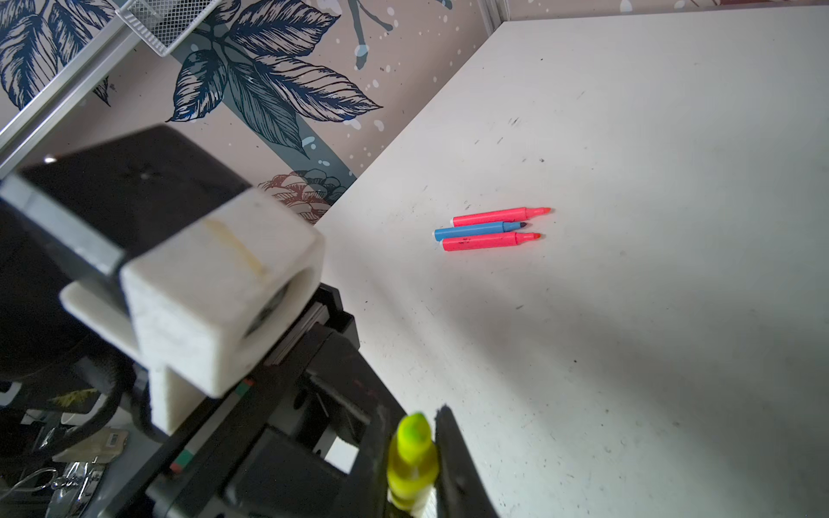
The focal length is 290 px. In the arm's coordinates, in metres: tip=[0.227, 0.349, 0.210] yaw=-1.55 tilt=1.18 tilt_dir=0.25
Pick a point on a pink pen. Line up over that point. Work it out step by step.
Pink pen: at (498, 216)
Where the gripper would land: (410, 420)
Error right in the picture ≈ 0.023 m
Error up in the picture ≈ 0.234 m
Picture right, in the arm's axes = (cos(yaw), sin(yaw)) = (cos(-1.55), sin(-1.55)) = (0.021, -1.000)
Picture up, in the arm's axes = (-sin(yaw), cos(yaw)) = (1.000, 0.021)
Move = error right × picture right + error up × picture up = 0.023 × (0.021, -1.000) + 0.234 × (1.000, 0.021) = (0.234, -0.018) m
Goal = tip + move = (0.227, 0.349) + (0.234, -0.018) = (0.461, 0.331) m
Distance to move = √(0.234² + (-0.018)²) = 0.235 m
Lined up to begin with (within 0.02 m)? 0.235 ≥ 0.02, so no
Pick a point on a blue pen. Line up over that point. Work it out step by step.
Blue pen: at (475, 231)
Where the gripper would land: (410, 420)
Error right in the picture ≈ -0.007 m, ignoring height (the point only appears right of the landing spot because of the viewpoint)
Error up in the picture ≈ 0.224 m
Picture right, in the arm's axes = (cos(yaw), sin(yaw)) = (cos(-1.55), sin(-1.55)) = (0.021, -1.000)
Picture up, in the arm's axes = (-sin(yaw), cos(yaw)) = (1.000, 0.021)
Move = error right × picture right + error up × picture up = -0.007 × (0.021, -1.000) + 0.224 × (1.000, 0.021) = (0.224, 0.012) m
Goal = tip + move = (0.227, 0.349) + (0.224, 0.012) = (0.451, 0.361) m
Distance to move = √(0.224² + 0.012²) = 0.224 m
Lined up to begin with (within 0.02 m)? 0.224 ≥ 0.02, so no
